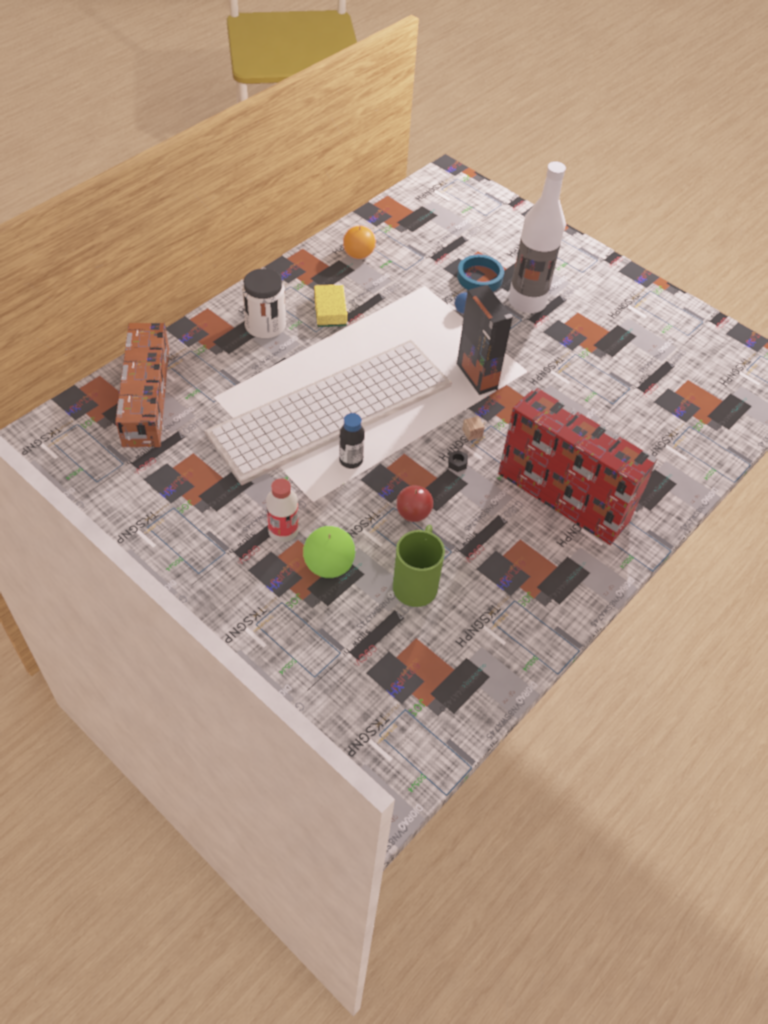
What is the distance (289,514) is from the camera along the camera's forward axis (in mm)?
1514

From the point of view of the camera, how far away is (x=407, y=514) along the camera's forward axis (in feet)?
5.16

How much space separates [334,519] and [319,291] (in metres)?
0.52

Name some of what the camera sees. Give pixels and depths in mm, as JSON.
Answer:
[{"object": "jar", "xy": [264, 303], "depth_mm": 1762}]

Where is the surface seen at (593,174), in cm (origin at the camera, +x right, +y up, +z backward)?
(80.7, 129.9, -376.5)

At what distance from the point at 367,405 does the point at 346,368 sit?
3.93 inches

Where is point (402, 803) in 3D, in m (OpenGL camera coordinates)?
(0.025, -0.395, -1.326)

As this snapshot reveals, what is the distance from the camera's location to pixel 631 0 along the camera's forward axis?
15.067 feet

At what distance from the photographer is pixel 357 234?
1.94m

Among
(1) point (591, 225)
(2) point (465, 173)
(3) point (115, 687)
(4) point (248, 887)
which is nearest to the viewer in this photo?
(3) point (115, 687)

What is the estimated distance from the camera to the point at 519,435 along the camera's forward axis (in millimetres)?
1569

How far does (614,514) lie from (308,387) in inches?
23.02

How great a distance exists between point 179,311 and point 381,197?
1.642 feet

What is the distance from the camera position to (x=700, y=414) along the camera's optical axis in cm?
177.9

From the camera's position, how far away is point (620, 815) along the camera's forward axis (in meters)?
2.28

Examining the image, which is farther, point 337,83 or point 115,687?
point 337,83

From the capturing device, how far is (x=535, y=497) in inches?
64.73

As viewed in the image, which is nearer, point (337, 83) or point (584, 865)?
point (337, 83)
